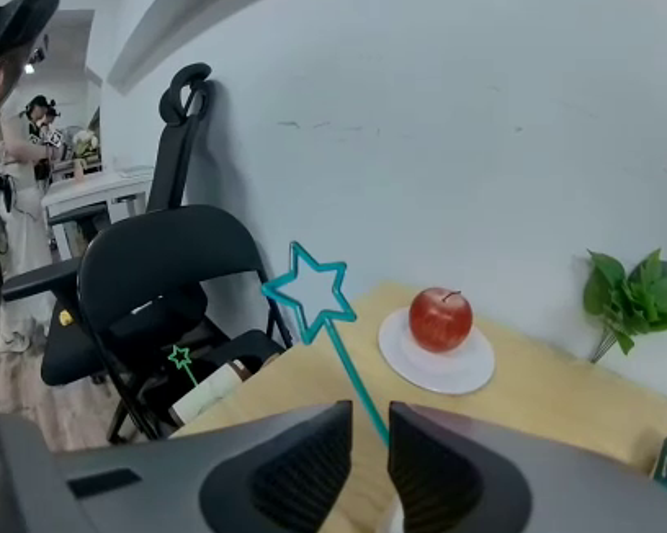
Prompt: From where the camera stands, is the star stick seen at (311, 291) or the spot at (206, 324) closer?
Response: star stick seen at (311, 291)

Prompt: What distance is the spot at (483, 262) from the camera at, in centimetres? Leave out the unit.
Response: 35

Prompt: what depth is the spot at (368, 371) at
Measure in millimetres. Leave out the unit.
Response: 268

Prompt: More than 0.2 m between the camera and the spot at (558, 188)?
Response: yep

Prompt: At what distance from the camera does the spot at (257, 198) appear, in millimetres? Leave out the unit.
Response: 688

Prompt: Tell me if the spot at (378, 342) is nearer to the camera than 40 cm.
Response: yep

